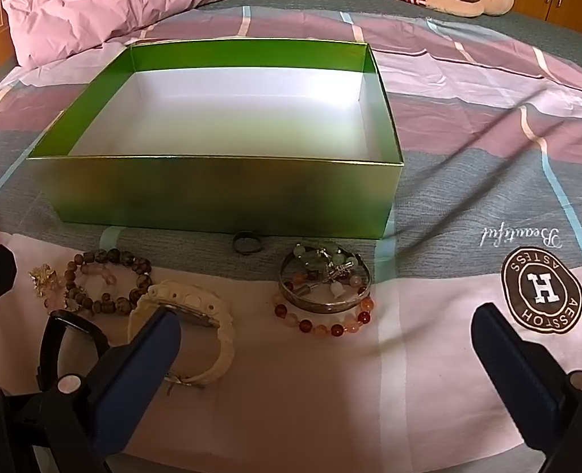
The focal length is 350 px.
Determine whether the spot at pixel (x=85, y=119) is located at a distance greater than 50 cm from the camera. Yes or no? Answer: no
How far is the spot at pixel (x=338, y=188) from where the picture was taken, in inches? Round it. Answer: 8
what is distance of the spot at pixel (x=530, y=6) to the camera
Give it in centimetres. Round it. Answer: 90
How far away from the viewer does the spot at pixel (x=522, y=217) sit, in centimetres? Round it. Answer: 27
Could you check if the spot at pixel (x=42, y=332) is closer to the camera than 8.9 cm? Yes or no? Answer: no
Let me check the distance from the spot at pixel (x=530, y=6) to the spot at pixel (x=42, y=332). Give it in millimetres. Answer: 1622
